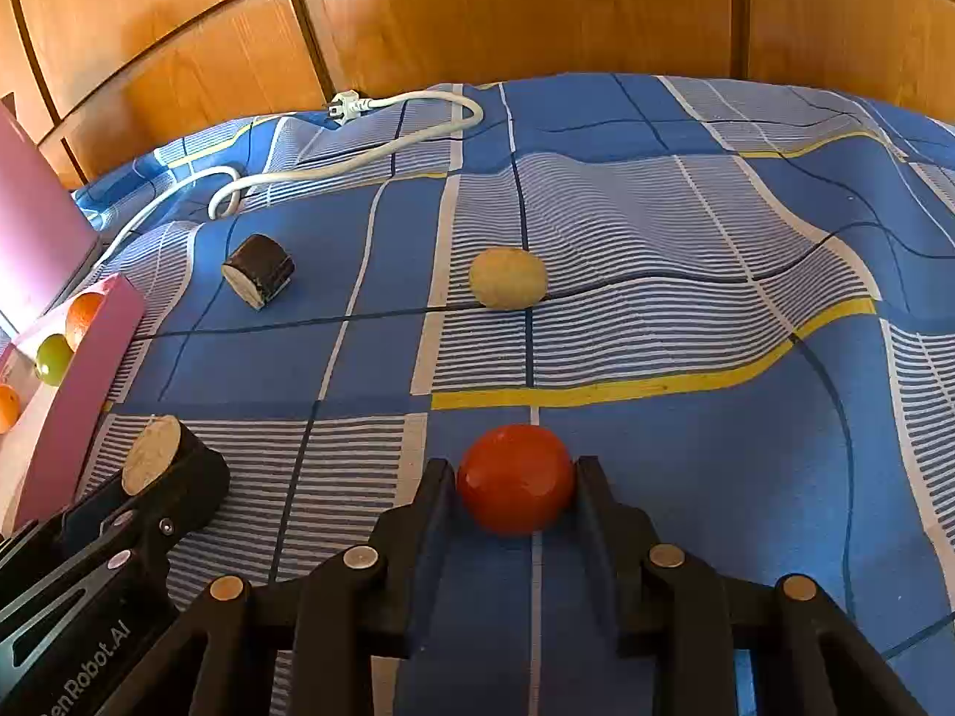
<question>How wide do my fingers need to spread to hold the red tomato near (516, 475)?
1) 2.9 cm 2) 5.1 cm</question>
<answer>1</answer>
